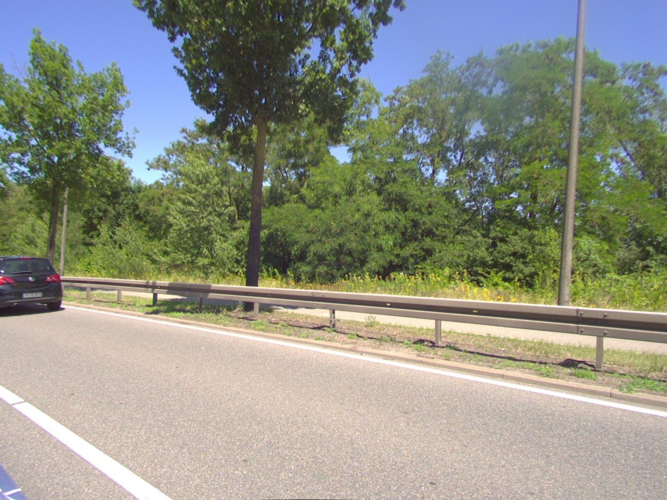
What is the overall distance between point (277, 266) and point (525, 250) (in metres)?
14.4

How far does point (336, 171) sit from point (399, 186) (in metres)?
3.65

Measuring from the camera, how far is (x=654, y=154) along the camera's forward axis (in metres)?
18.9

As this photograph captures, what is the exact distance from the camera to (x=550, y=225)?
17.6 metres

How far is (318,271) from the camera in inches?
703

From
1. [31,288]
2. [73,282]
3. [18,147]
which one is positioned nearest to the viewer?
[31,288]

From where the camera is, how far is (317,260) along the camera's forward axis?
67.3ft

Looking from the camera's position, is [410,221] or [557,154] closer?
[410,221]

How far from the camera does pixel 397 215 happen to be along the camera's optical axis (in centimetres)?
2005

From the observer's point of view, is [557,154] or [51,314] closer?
[51,314]

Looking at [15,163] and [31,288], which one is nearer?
[31,288]

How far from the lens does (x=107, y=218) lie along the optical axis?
40.1 m

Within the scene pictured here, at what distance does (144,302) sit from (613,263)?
16.5 metres

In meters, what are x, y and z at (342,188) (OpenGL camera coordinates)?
(0.44, 3.01, -20.81)

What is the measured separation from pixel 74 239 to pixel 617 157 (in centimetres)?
3835

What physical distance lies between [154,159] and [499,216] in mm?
21625

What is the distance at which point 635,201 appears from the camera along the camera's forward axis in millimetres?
17553

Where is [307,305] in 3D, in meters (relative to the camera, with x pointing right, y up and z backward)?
(-0.47, -0.96, -7.38)

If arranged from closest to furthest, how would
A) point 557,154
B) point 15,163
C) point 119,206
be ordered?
point 15,163, point 557,154, point 119,206

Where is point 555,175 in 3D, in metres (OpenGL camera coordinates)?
(8.58, 2.80, -16.64)

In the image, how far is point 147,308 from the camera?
423 inches

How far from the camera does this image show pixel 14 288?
29.7 feet

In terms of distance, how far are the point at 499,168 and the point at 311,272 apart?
54.6ft
